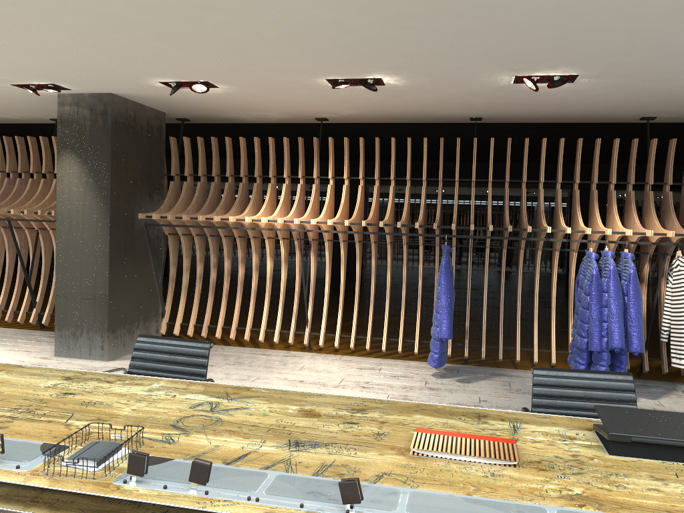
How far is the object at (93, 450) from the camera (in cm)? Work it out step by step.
Endpoints: (43, 450), (137, 450)
Real span ≈ 30.8 cm
Apparent span = 137 − 43 = 94 px
Focal length ≈ 590 px
Depth = focal length × real span / apparent span = 590 × 30.8 / 94 = 193.3 cm
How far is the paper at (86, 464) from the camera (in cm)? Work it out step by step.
Endpoints: (62, 464), (117, 458)
Real span ≈ 18.1 cm
Apparent span = √((117 − 62)² + (464 − 458)²) = 55 px
Depth = focal length × real span / apparent span = 590 × 18.1 / 55 = 194.2 cm
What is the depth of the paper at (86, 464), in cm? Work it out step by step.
Endpoints: (61, 464), (118, 457)
Real span ≈ 18.5 cm
Apparent span = √((118 − 61)² + (464 − 457)²) = 57 px
Depth = focal length × real span / apparent span = 590 × 18.5 / 57 = 191.5 cm
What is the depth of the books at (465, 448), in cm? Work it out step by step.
Endpoints: (411, 442), (518, 455)
Real span ≈ 38.5 cm
Apparent span = √((518 − 411)² + (455 − 442)²) = 108 px
Depth = focal length × real span / apparent span = 590 × 38.5 / 108 = 210.3 cm
